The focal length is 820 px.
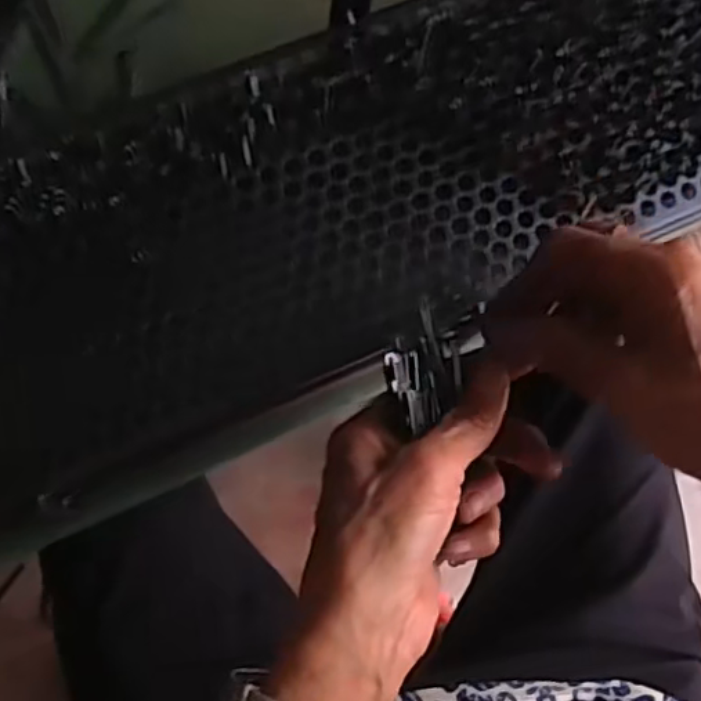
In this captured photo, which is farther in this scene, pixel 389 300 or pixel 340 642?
pixel 389 300

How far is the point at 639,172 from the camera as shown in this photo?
1.319ft

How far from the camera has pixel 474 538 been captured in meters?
0.32

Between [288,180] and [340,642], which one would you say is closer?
[340,642]

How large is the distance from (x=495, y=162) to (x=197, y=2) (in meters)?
0.19

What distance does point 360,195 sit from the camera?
1.291 feet

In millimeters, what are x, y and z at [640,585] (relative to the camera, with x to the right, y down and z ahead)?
(185, 150, 491)

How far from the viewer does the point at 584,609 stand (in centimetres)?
49.4

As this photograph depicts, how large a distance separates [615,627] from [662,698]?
57mm

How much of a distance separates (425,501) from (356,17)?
9.43 inches

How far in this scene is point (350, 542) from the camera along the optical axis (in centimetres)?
28.0

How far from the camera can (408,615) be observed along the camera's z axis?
283 mm

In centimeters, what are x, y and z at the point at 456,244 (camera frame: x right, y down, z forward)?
(5.1, -4.6, 39.2)

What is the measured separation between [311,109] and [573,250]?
13.6 centimetres

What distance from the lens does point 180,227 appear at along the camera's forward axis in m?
0.37

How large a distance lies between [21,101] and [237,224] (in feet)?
0.50

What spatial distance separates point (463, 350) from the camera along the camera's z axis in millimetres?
338

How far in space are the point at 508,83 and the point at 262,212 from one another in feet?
0.41

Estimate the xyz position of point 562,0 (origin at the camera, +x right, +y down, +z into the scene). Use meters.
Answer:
(0.099, -0.156, 0.409)

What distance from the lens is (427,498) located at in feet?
0.95
